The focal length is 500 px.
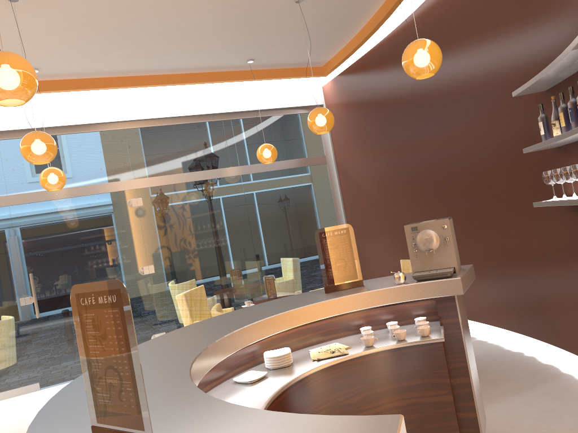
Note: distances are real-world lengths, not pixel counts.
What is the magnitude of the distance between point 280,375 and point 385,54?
525 cm

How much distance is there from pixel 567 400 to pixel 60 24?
5.61m

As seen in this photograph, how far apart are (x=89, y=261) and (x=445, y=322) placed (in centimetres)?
551

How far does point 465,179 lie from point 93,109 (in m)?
5.12

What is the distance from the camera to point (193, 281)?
754cm

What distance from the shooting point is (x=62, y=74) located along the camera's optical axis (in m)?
6.44

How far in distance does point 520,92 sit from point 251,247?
4.98 m

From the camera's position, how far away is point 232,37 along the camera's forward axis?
622cm

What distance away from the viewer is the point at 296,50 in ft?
23.3

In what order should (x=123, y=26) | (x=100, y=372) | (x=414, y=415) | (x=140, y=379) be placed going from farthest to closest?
(x=123, y=26) → (x=414, y=415) → (x=100, y=372) → (x=140, y=379)

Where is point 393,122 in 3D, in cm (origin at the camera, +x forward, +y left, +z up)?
(677, -141, 127)

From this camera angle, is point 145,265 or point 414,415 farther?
point 145,265

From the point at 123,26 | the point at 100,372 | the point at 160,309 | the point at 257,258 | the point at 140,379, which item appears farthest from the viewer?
the point at 257,258

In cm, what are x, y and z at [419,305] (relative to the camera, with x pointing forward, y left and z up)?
(313, -81, -56)

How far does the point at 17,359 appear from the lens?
660 cm

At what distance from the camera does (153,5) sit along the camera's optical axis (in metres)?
5.06

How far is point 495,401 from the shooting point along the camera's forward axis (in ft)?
12.3

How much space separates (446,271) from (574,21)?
1.87 metres

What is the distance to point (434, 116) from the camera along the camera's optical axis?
5.86 metres

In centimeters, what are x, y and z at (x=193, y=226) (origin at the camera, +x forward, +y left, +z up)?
(761, 145, -15)

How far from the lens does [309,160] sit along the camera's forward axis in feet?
27.6

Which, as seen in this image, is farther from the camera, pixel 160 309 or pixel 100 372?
pixel 160 309

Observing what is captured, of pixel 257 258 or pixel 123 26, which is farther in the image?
pixel 257 258
